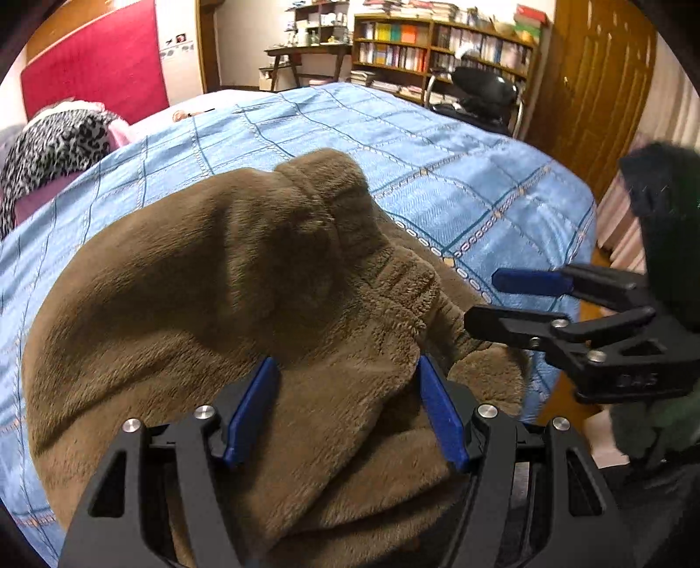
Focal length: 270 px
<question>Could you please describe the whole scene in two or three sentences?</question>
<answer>A brown, fuzzy garment is in front of the camera, over a bed with a blue patterned cover, with black gripper jaws that have blue tips close by. Another similar black gripper reaches in from the right. Behind the bed are a bookshelf full of books, a dark chair, a wooden door and a red panel.</answer>
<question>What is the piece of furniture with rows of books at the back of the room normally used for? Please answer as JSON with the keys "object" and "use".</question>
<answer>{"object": "bookshelf", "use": "storing and displaying books"}</answer>
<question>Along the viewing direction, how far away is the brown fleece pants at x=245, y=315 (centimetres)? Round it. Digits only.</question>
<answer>11</answer>
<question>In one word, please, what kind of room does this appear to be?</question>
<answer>Bedroom</answer>
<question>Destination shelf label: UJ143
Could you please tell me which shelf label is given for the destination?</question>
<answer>The destination shelf label is UJ143.</answer>
